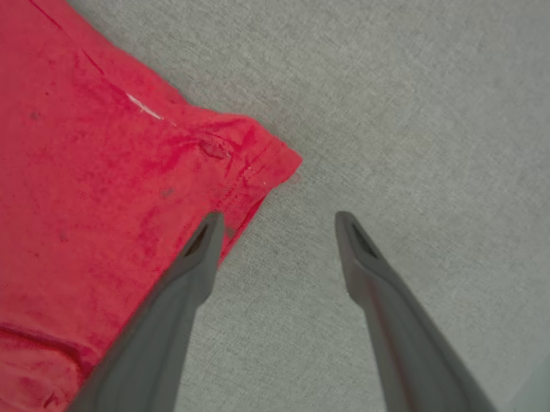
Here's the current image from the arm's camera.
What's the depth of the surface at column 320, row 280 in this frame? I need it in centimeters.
The surface at column 320, row 280 sits about 17.4 cm away.
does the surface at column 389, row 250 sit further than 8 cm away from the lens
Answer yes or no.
yes
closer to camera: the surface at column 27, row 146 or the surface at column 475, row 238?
Looks like the surface at column 27, row 146.
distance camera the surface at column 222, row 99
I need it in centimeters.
14.5 cm or so.
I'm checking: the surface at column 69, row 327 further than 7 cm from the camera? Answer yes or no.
yes
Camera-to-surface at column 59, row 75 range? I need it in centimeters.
It's 13.2 cm away.
